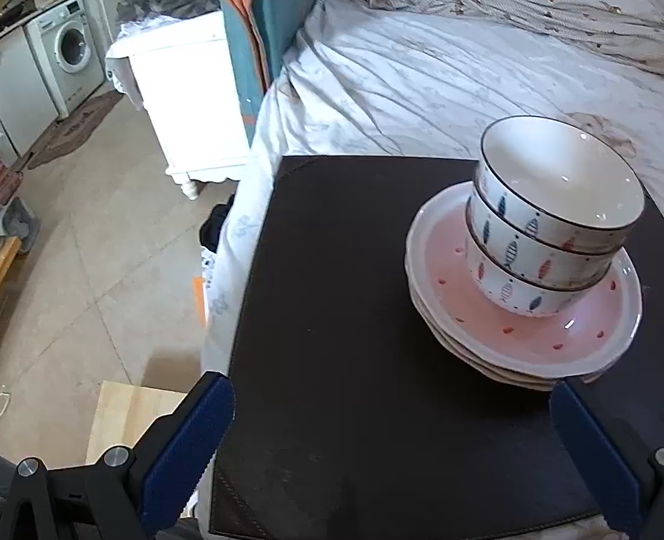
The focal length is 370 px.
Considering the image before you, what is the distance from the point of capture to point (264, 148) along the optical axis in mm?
436

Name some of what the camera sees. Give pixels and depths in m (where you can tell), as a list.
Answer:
- dark mat (359, 366): 0.260 m
- white cabinet (183, 82): 0.783 m
- washing machine (69, 43)

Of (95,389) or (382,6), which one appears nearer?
(95,389)

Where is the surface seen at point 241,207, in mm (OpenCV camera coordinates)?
(-100, -68, 396)

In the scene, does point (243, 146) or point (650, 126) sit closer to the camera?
point (650, 126)

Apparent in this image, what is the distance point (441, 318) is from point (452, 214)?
0.360ft

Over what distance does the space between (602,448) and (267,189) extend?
38.3cm

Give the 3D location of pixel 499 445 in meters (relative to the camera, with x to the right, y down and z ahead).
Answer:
(0.108, 0.118, 0.209)

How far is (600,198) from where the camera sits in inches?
7.23

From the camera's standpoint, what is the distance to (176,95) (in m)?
0.816

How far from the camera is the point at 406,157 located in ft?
1.357

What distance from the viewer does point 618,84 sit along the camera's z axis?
0.554m

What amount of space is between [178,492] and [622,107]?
786 mm

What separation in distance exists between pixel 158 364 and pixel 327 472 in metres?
0.706

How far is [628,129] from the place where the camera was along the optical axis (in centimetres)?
43.6

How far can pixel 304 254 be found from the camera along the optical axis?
0.333 meters

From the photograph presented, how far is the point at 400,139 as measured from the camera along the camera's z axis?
0.443m

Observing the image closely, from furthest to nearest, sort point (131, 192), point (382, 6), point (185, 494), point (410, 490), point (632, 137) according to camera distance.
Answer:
point (131, 192)
point (382, 6)
point (632, 137)
point (410, 490)
point (185, 494)
